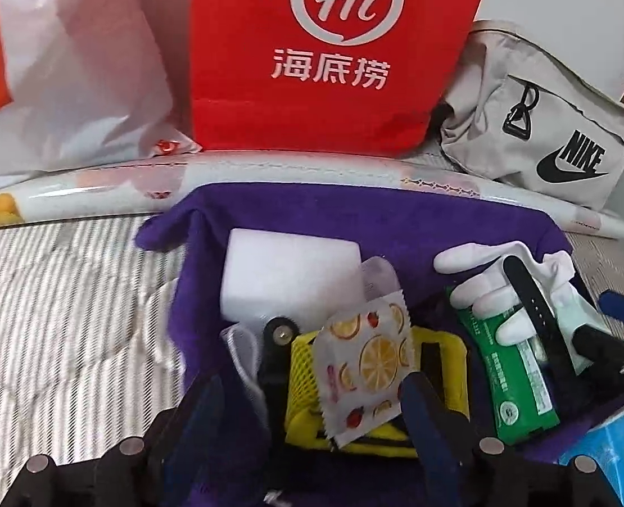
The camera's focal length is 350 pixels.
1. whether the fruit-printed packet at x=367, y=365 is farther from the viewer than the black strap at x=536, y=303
No.
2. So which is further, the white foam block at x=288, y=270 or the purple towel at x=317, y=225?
The purple towel.
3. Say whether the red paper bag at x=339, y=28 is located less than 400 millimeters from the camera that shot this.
Yes.
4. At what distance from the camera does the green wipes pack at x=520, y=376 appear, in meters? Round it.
0.19 meters.
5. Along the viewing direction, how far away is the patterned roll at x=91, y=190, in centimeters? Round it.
21 centimeters.
